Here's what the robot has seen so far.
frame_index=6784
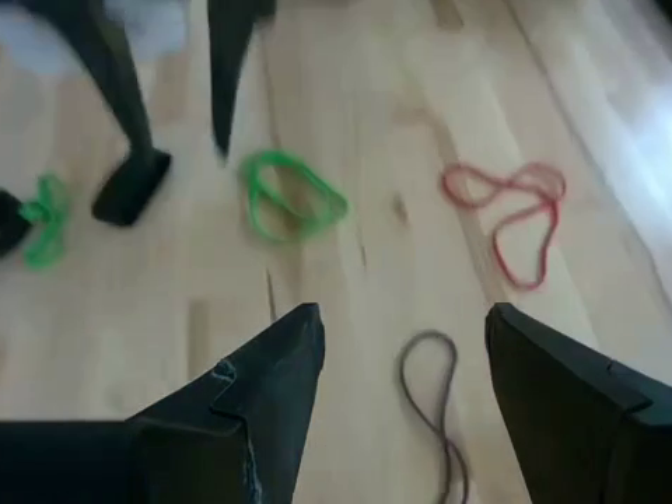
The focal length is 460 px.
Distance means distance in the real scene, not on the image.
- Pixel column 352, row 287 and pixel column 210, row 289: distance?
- 0.077 metres
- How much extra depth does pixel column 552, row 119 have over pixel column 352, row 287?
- 0.061 metres
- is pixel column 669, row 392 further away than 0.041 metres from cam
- Yes
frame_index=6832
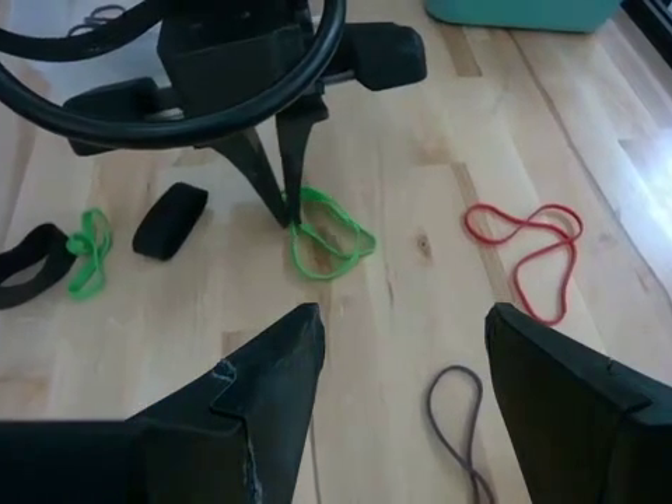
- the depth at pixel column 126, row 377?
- 0.248 metres
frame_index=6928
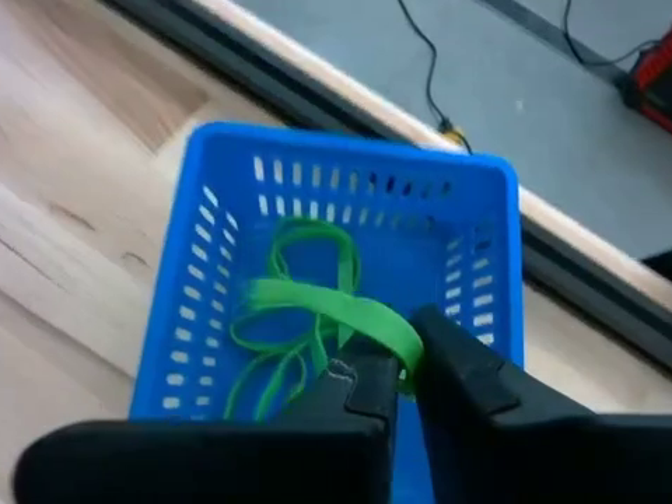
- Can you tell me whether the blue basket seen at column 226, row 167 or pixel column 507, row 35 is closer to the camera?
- The blue basket seen at column 226, row 167
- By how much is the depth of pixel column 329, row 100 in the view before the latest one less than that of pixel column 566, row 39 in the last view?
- 0.909 metres
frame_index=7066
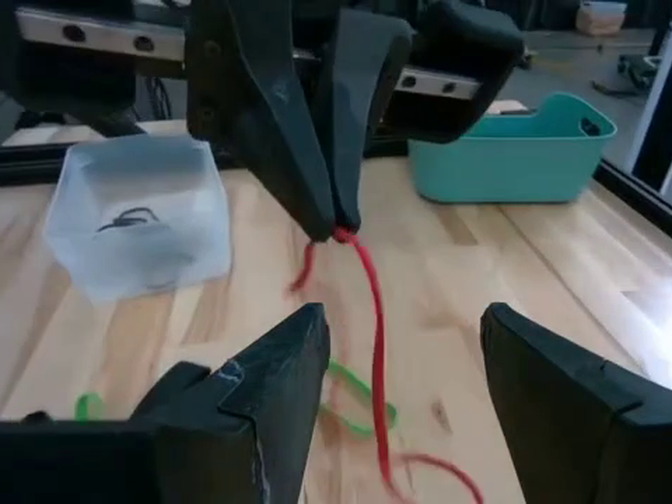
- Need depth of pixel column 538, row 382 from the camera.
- 0.077 metres
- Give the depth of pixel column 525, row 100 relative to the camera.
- 3.075 metres
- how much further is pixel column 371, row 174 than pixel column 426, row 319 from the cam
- 0.195 metres
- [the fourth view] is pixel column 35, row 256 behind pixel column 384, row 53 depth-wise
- Yes
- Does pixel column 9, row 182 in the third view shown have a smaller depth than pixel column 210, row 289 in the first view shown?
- Yes
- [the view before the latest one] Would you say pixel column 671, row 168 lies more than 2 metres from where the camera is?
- No
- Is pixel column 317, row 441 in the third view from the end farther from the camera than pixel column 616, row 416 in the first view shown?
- Yes
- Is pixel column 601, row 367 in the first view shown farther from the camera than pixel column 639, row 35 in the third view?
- No
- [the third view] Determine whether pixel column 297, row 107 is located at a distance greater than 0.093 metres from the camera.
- Yes
